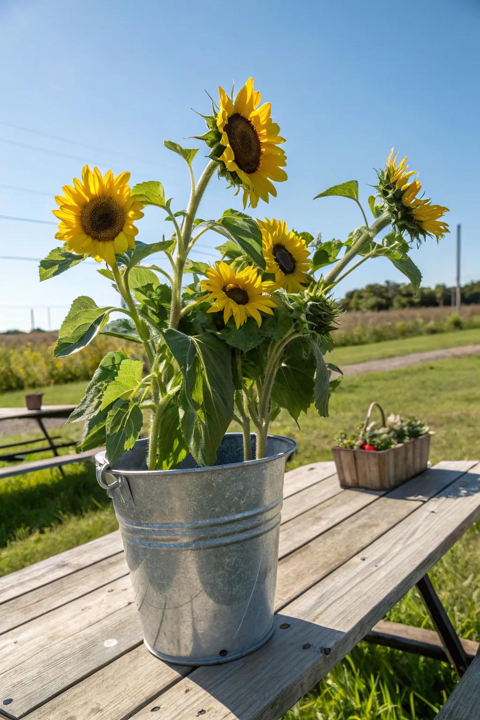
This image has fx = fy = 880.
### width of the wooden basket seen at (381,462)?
~0.24m

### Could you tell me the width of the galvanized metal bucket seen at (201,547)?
~0.30m

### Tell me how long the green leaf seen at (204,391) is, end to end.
~0.17m

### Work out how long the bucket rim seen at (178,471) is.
~0.29m

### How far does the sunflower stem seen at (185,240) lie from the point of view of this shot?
~1.24m

